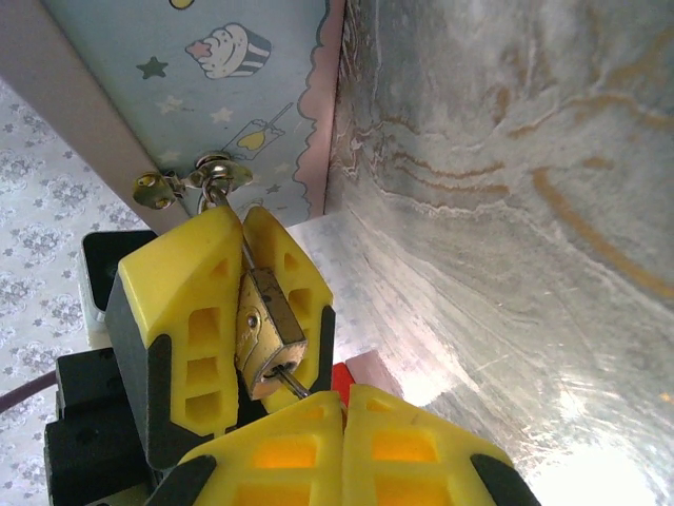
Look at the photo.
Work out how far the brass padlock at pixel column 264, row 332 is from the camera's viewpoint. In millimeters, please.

109 mm

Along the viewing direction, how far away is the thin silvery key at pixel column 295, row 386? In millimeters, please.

118 mm

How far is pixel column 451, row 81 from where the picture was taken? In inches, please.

2.6 in

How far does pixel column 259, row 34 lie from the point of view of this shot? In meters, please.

0.096 m

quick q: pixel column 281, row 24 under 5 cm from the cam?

no

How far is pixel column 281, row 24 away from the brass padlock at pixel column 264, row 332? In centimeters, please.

7.6 cm

